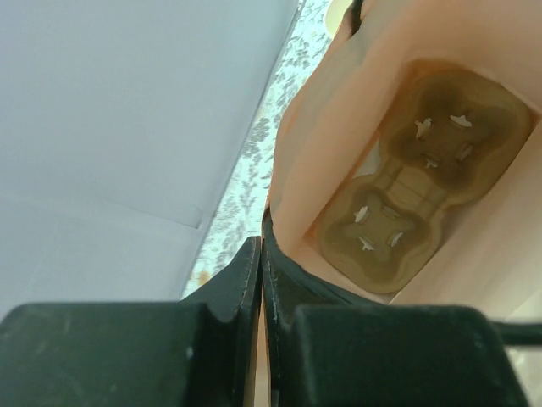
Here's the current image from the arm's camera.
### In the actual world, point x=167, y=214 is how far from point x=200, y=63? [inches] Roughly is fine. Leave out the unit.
10

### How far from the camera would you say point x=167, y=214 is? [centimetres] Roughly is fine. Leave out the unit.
57

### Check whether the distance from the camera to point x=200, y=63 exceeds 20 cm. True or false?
true

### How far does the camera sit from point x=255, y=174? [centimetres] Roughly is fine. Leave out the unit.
58

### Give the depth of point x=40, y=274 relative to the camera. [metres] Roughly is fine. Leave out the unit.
0.44

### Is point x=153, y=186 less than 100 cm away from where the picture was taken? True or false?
true

